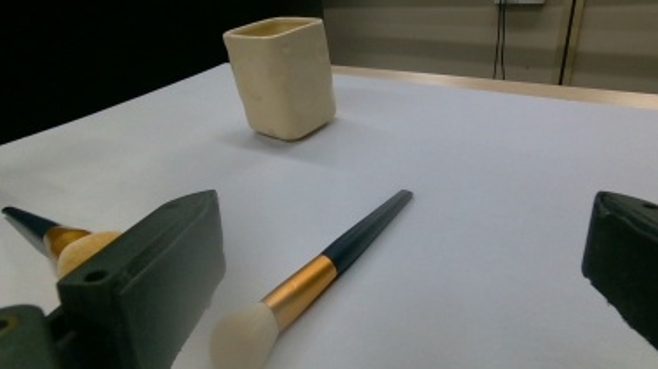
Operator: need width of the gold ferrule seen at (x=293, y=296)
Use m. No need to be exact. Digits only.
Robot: 0.02
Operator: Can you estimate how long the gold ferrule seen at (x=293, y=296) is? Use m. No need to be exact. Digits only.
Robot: 0.04
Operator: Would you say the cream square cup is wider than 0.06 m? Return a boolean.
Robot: True
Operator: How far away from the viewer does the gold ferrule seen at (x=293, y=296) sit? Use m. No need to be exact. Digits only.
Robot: 0.20
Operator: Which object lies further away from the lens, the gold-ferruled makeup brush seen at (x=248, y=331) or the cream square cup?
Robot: cream square cup
